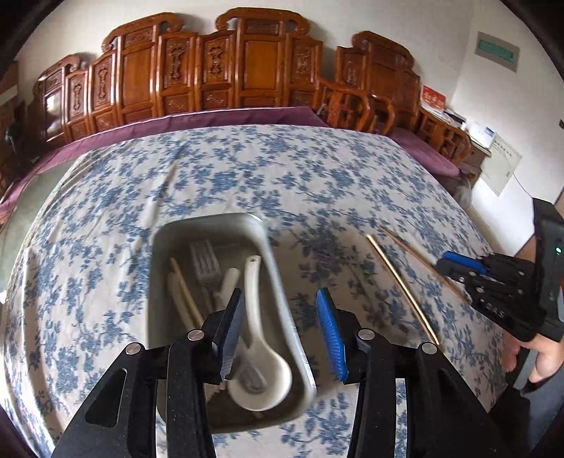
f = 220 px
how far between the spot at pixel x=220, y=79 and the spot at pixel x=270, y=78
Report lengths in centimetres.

The distance is about 27.5 cm.

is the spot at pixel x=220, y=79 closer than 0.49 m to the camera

No.

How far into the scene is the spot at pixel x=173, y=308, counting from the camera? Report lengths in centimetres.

Close to 20.6 cm.

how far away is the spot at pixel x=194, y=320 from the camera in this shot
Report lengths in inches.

Looks like 7.7 in.

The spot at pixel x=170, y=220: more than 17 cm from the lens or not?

Yes.

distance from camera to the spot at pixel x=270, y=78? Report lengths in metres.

Looks like 0.948 m.

